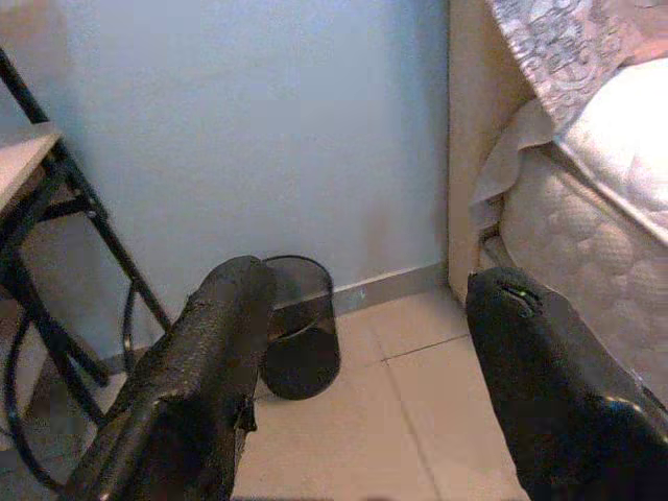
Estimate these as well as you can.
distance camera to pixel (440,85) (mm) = 859
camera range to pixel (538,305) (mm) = 76
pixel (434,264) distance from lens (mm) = 1111
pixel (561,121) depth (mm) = 582
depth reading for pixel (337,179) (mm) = 927
